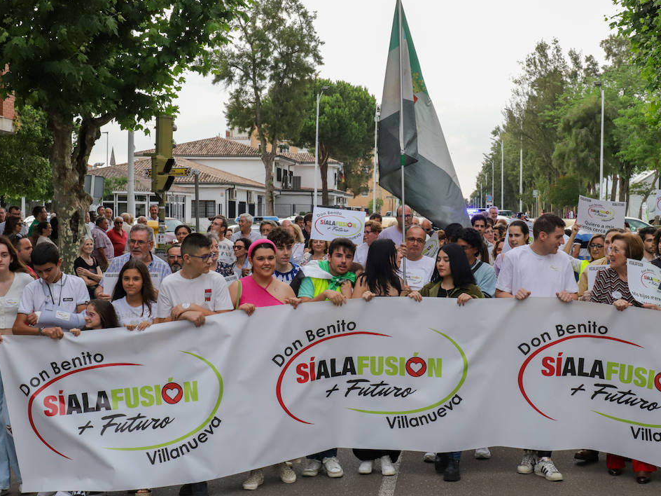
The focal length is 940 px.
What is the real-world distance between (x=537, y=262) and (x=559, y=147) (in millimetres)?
59799

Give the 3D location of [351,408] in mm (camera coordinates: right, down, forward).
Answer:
(155, 1159, 6829)

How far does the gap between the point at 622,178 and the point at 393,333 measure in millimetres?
60659

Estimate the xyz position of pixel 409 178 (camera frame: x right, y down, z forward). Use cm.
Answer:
(73, -65, 873)

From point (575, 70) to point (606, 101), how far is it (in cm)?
1390

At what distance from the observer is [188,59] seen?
15481 millimetres

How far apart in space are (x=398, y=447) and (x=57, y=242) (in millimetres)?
10899

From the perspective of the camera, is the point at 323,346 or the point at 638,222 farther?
the point at 638,222

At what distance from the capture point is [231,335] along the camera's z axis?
260 inches

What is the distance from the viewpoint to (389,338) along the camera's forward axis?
270 inches

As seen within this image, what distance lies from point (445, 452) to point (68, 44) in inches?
369

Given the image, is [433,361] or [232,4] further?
[232,4]

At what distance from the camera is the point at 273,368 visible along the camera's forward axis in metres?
6.69

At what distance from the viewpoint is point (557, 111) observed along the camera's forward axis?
6586 cm

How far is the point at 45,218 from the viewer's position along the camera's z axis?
16916 millimetres

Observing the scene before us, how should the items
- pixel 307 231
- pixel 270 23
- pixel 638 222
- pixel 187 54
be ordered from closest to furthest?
pixel 187 54 → pixel 307 231 → pixel 638 222 → pixel 270 23

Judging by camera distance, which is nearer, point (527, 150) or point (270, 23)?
point (270, 23)

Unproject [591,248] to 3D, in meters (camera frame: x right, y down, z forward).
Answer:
(2.90, 0.00, 10.40)

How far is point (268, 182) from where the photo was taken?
59.4m

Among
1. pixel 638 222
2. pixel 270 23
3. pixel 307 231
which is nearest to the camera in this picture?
pixel 307 231

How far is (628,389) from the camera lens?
21.8 feet

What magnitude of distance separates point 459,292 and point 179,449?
2.30m

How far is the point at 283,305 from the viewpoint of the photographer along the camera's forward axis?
265 inches
